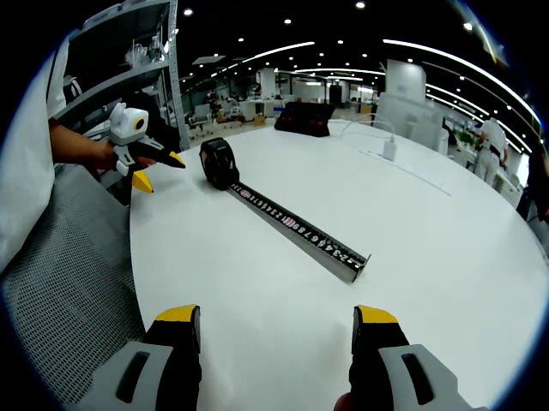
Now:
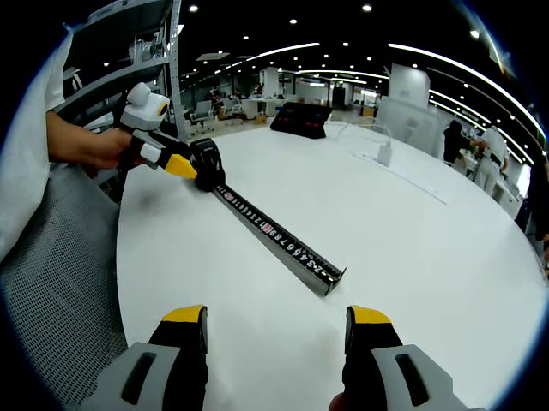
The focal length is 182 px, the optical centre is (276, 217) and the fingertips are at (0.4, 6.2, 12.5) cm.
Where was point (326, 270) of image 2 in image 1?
[352, 258]
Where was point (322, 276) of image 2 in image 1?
[348, 264]
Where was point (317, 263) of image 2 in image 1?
[343, 252]
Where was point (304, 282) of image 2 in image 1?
[330, 271]
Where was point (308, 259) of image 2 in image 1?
[333, 248]
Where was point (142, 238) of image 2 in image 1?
[156, 238]
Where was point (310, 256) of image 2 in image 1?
[335, 246]
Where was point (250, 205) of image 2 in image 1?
[270, 201]
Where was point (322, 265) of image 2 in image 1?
[347, 254]
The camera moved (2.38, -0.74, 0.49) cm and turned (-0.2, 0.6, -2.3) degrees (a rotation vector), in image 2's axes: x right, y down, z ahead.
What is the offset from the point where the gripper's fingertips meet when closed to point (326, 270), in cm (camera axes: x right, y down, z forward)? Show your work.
Match in image 1: (352, 258)
Lens distortion: too large to triangulate
Depth by eye ≈ 16.0 cm
Right of the camera ≈ 4.6 cm
Down from the camera ≈ 5.0 cm
Offset = (right, down, depth) − fingertips = (4.6, 5.0, 16.0) − (0.4, 6.2, 12.5) = (4.2, -1.2, 3.5) cm
If I closed now, would that point be between the fingertips? no
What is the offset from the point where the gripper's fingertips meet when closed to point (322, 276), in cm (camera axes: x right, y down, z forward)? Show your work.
Match in image 1: (348, 264)
Lens distortion: too large to triangulate
Depth by eye ≈ 15.5 cm
Right of the camera ≈ 4.1 cm
Down from the camera ≈ 5.4 cm
Offset = (right, down, depth) − fingertips = (4.1, 5.4, 15.5) − (0.4, 6.2, 12.5) = (3.7, -0.8, 3.0) cm
If I closed now, would that point be between the fingertips? no
